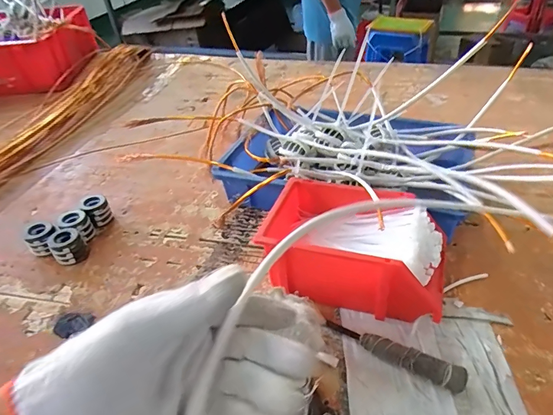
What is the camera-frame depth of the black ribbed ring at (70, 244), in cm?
64.6
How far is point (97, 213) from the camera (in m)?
0.69
